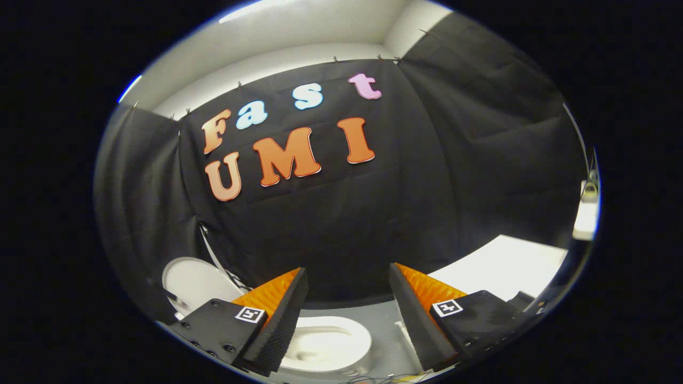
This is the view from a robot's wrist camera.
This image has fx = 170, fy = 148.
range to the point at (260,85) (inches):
36.3
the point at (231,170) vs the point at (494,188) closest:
point at (494,188)
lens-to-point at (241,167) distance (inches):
36.8
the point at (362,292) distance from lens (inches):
39.8
